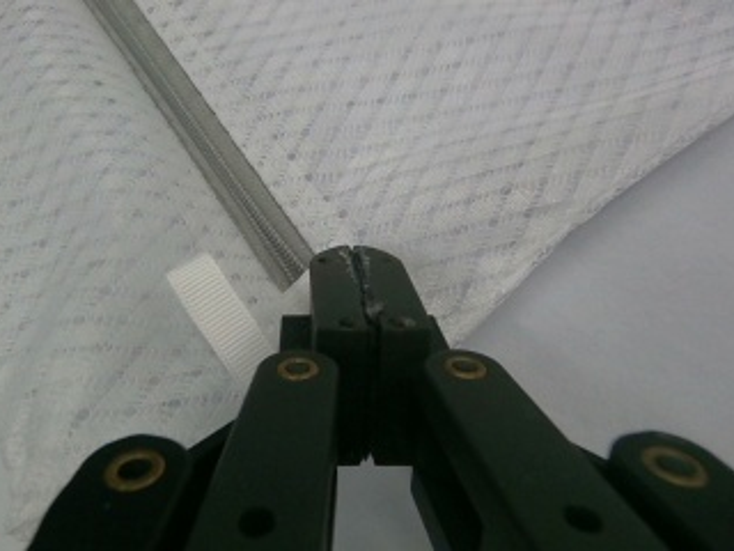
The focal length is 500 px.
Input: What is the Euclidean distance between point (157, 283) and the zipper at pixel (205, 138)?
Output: 4.5 cm.
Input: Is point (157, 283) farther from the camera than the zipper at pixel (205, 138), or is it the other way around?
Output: The zipper at pixel (205, 138).
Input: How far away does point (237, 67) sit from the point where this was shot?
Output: 13.9 cm.
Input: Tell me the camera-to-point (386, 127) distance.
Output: 12.1 cm.
